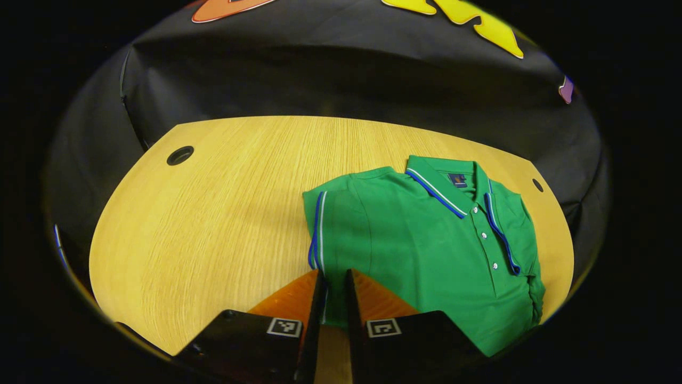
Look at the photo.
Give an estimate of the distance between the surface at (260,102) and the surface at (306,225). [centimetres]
30.3 centimetres
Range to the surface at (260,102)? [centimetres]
27.4 centimetres
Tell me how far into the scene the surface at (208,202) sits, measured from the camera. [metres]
0.157 metres
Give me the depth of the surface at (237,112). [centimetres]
28.5 centimetres
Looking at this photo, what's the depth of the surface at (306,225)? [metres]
0.156 metres
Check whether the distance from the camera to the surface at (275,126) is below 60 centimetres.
Yes
